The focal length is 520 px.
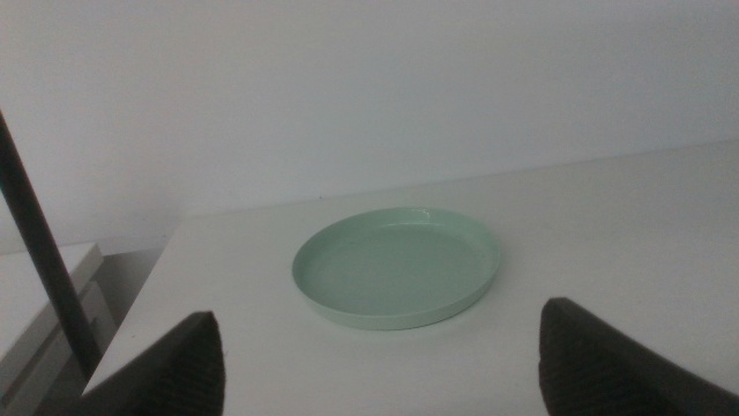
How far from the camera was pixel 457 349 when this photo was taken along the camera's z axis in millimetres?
360

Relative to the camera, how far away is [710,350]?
32.5 centimetres

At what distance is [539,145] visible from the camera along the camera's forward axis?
2.033 ft

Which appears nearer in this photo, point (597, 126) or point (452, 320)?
point (452, 320)

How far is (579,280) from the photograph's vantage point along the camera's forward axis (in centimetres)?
41.5

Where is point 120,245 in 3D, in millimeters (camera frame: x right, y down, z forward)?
(-316, 43, 652)

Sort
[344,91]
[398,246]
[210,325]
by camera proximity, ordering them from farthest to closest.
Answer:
[344,91] > [398,246] > [210,325]

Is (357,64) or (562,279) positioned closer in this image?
(562,279)

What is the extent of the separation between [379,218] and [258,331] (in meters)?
0.18

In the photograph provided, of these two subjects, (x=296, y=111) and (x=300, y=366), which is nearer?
(x=300, y=366)

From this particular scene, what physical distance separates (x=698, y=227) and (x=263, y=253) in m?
0.40

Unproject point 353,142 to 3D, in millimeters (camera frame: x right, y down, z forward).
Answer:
(-25, -79, 607)

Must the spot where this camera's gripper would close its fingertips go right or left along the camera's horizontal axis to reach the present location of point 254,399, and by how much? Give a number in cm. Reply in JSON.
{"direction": "left", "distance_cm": 8.2}

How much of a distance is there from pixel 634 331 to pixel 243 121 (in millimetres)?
440

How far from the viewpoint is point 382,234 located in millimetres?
530

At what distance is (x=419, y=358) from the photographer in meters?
0.36

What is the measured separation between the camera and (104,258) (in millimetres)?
658

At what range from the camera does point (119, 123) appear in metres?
0.58

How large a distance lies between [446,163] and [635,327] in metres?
0.31

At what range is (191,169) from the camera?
61.2 cm

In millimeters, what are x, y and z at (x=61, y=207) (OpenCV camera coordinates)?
(-373, -4, 625)

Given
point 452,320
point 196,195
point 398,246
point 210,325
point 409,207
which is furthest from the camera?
point 196,195

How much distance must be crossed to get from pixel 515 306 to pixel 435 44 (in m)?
0.30

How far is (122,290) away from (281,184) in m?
0.26

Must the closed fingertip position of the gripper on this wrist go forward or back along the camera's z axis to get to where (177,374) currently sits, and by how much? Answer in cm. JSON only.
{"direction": "back", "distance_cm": 2.7}

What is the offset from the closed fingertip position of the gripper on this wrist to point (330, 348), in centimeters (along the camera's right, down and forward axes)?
(-3.6, 7.1, 26.0)

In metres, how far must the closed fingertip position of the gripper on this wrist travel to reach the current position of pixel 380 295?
0.31
